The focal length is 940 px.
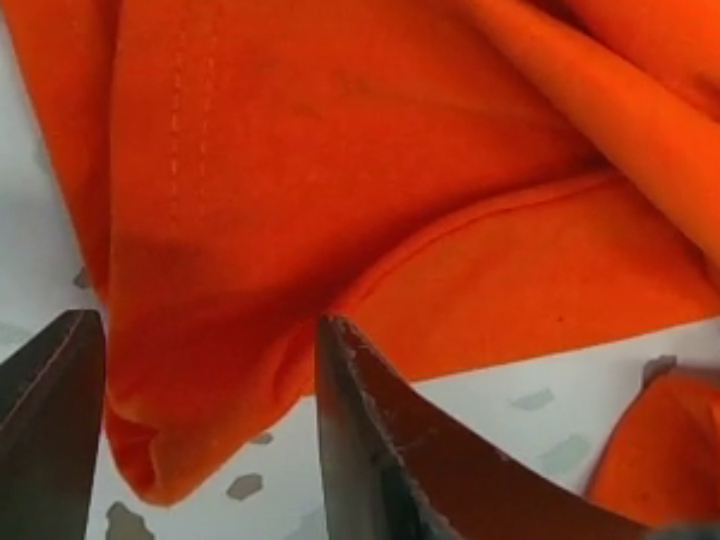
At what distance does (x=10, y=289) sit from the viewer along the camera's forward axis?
175 millimetres

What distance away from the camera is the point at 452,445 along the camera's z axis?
0.313 feet

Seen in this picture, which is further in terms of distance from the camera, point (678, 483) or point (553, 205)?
point (678, 483)

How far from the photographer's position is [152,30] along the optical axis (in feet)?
0.50

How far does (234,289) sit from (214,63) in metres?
0.04

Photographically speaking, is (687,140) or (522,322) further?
(522,322)

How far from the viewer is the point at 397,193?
0.19 meters

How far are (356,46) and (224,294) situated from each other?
53 mm

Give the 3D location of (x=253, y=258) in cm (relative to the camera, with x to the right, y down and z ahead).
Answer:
(-2.1, -0.2, 18.0)

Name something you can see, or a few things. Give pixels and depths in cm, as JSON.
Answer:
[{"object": "orange t-shirt", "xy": [435, 75], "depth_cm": 17.6}]

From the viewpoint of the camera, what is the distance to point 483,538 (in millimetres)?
69

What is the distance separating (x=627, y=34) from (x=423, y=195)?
2.00 inches

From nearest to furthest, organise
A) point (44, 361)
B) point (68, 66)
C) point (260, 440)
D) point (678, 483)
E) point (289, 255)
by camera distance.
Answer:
point (44, 361) < point (68, 66) < point (289, 255) < point (260, 440) < point (678, 483)

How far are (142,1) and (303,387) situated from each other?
0.276ft

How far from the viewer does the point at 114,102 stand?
0.513 ft

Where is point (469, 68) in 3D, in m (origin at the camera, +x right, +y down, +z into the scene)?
(0.020, -0.038, 0.177)

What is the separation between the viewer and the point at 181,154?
0.540ft

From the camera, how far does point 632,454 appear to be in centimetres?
25.0
